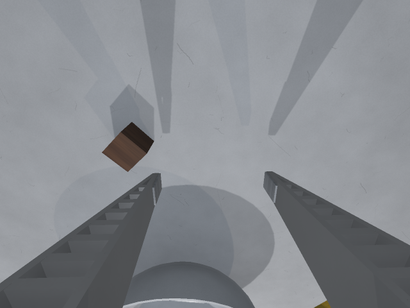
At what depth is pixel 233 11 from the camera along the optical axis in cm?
12.2

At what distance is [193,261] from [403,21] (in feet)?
0.951

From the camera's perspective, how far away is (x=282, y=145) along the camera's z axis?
0.544 ft

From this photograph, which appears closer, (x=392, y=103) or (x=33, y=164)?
(x=392, y=103)

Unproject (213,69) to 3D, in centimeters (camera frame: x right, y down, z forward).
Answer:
(0.6, -6.2, 13.8)

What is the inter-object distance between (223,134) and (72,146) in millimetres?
132

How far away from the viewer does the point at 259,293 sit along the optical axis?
10.72 inches

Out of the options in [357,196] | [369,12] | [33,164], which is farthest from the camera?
[357,196]

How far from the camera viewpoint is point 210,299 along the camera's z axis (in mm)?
163

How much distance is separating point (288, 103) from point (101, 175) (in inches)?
6.99

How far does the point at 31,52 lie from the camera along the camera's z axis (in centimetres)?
13.2

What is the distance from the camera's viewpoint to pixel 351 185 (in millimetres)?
186

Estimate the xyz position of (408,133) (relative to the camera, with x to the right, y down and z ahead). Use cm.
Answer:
(17.5, -1.7, 16.2)

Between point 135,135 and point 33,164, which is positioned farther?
point 33,164

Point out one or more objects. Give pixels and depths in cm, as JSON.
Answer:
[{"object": "block", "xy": [128, 147], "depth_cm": 13.9}]

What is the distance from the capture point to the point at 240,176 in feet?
0.592

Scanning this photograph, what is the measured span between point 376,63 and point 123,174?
0.222 metres

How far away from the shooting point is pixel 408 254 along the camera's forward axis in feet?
0.215
